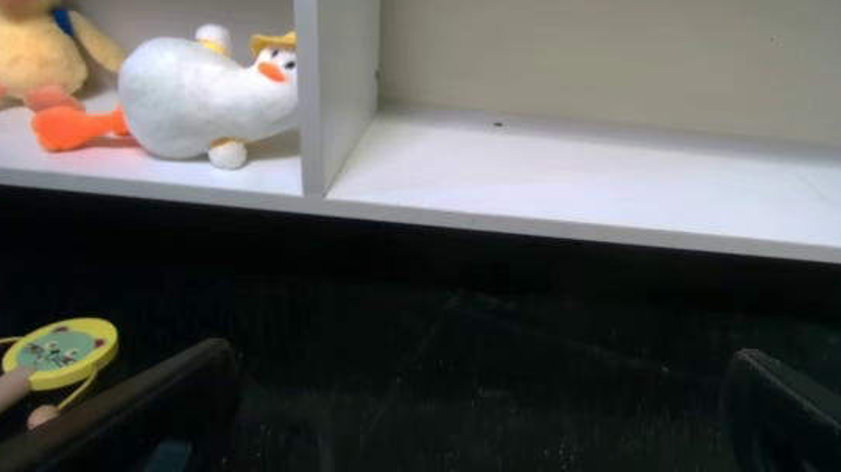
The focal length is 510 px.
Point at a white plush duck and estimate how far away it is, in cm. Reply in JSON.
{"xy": [206, 105], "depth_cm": 29.7}
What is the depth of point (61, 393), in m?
0.264
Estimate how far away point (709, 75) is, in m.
0.453
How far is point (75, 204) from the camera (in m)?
0.448
